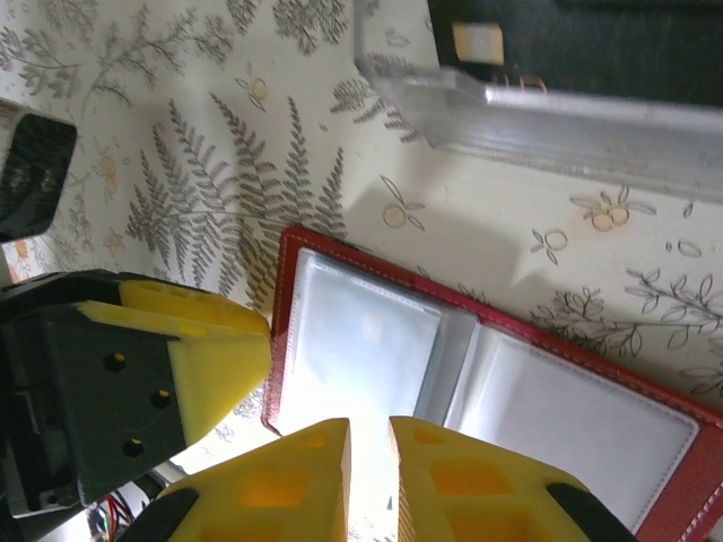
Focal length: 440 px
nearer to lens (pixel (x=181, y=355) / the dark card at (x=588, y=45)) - The dark card at (x=588, y=45)
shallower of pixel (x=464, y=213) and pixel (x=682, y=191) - Pixel (x=682, y=191)
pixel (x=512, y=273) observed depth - 133 millimeters
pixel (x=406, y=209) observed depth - 147 millimeters
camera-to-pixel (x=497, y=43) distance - 114 millimeters
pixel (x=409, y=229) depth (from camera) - 149 millimeters
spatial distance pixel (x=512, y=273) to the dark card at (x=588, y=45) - 63 millimeters
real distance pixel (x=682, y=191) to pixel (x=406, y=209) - 76 millimeters
